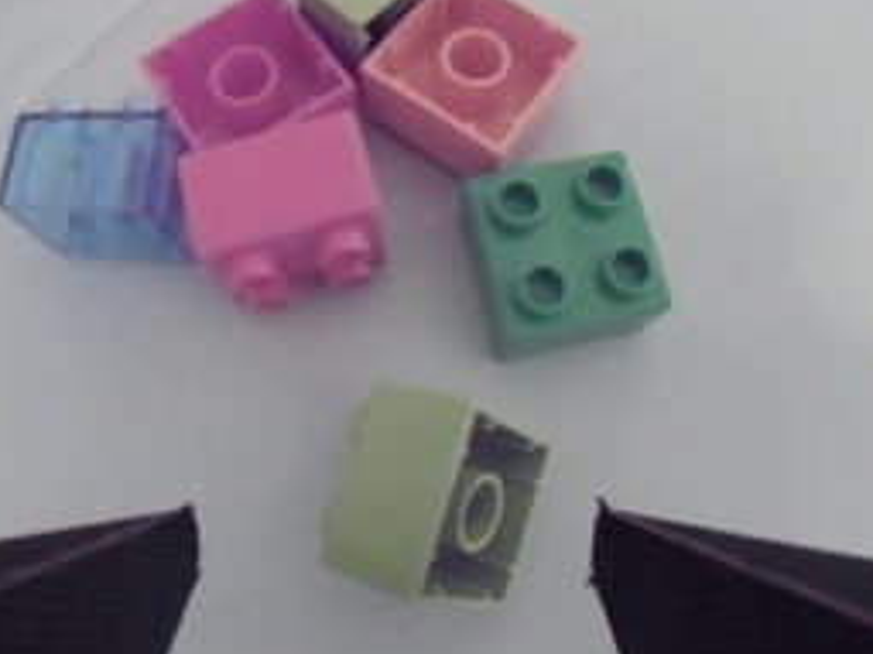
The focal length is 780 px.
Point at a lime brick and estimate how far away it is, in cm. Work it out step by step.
Pixel: (429, 515)
Edges: (403, 593), (465, 400)
Size in the image = sqrt((465 - 403)**2 + (593 - 400)**2) = 203 px
True size ~ 3.1 cm
Depth = focal length * true size / size in the image = 780 * 3.1 / 203 = 11.9 cm
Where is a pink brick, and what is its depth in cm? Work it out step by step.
Pixel: (275, 190)
Edges: (194, 239), (376, 189)
Size in the image = sqrt((376 - 194)**2 + (239 - 189)**2) = 189 px
True size ~ 3.1 cm
Depth = focal length * true size / size in the image = 780 * 3.1 / 189 = 12.8 cm
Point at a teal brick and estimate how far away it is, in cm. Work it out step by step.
Pixel: (566, 261)
Edges: (546, 167), (583, 341)
Size in the image = sqrt((583 - 546)**2 + (341 - 167)**2) = 178 px
True size ~ 3.3 cm
Depth = focal length * true size / size in the image = 780 * 3.3 / 178 = 14.5 cm
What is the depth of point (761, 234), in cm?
15.5
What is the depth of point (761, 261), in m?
0.15
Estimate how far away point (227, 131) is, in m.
0.14
